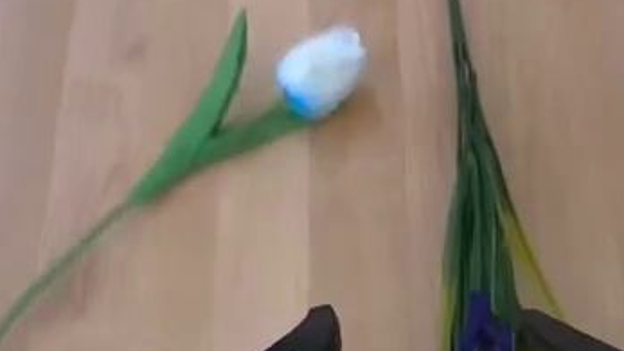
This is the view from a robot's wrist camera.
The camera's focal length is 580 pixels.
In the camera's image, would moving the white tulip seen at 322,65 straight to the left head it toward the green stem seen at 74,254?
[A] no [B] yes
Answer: [B] yes
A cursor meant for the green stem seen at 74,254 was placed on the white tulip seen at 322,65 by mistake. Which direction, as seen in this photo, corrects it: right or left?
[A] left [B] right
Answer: [A] left
